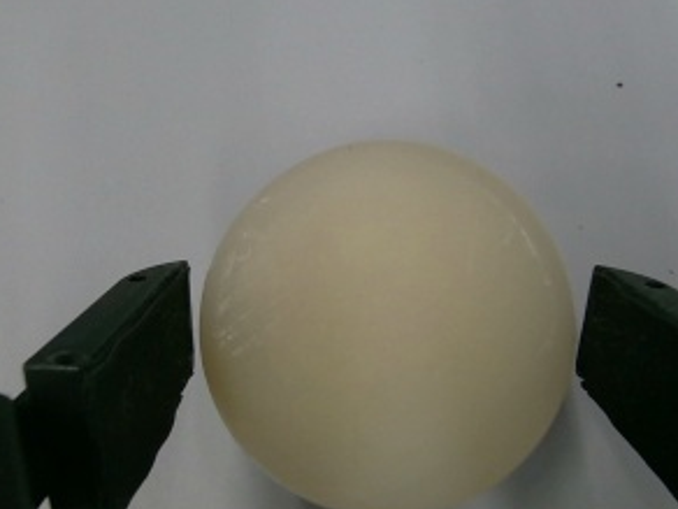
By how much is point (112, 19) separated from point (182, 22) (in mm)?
20

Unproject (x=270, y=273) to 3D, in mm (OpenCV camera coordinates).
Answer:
(-12, 3, 86)

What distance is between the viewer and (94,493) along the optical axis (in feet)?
0.201

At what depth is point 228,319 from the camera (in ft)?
0.280

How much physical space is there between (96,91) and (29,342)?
0.066 m

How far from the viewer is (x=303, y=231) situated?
87 millimetres

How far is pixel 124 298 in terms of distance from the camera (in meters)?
0.076

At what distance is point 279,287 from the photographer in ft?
0.278

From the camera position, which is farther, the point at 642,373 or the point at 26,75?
the point at 26,75

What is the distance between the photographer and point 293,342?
8.2cm

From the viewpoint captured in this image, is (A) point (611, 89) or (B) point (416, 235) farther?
(A) point (611, 89)

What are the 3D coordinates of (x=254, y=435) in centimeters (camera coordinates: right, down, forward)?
(-1.4, 2.9, 8.1)

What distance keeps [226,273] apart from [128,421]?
29mm

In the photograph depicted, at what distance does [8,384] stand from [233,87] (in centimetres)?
9.1

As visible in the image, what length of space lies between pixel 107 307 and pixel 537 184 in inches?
3.77

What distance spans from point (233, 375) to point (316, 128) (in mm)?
67

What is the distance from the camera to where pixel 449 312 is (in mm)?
80

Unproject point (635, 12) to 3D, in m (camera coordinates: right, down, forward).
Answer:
(0.073, -0.060, 0.124)

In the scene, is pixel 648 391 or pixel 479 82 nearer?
pixel 648 391

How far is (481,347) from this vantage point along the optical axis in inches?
3.10

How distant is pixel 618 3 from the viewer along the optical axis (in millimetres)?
124
